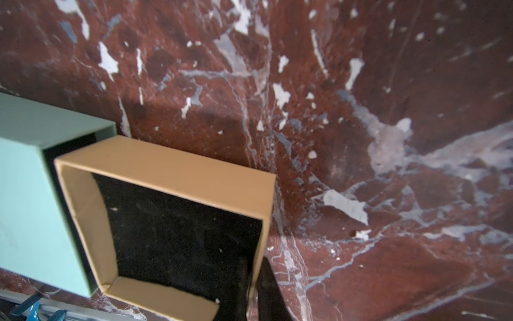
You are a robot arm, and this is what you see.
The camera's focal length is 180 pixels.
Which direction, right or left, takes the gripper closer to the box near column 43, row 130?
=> left
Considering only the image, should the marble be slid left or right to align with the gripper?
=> left
